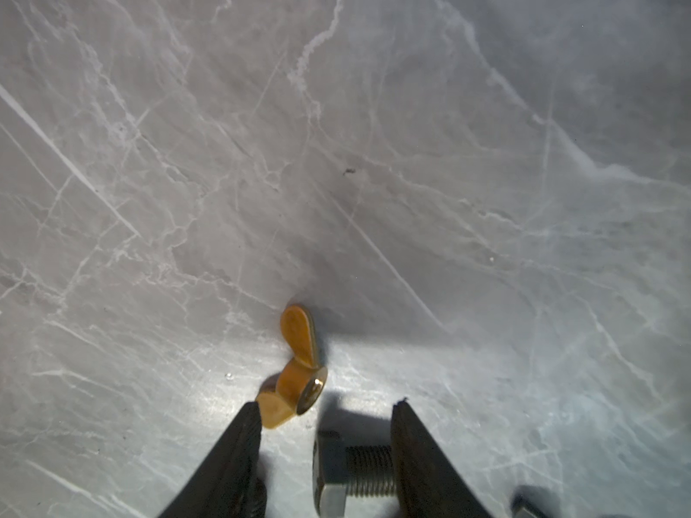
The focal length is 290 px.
**How far is the surface at (167, 403) from where the picture was taken in millimetres? No need to be exact.**
approx. 121 mm

**the depth at the brass wing nut at (297, 381) in millimetres? No need to be exact.**
approx. 111 mm

**Between the short bolt at (351, 466) and the surface at (160, 183), what's the distance in millimetres? No need to be exact.**
approx. 123 mm

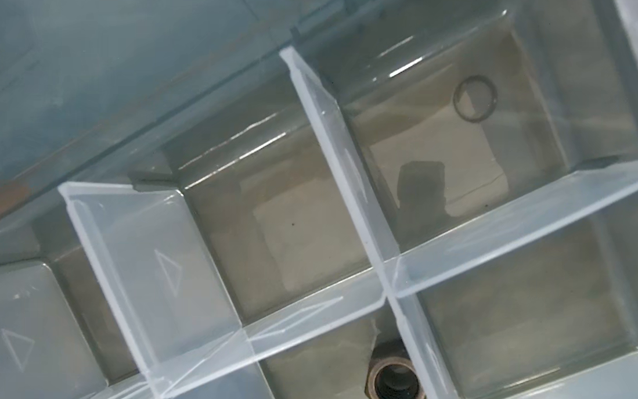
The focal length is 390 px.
**How far is the surface at (190, 43) from where the picture was taken in millimetres? No need to be exact.**
approx. 171 mm

**the depth at the surface at (42, 58) in millimetres? No need to be exact.**
approx. 189 mm

**Between the surface at (42, 58) and the surface at (175, 359), what's the distance in millimetres? No need to be exact.**
approx. 139 mm

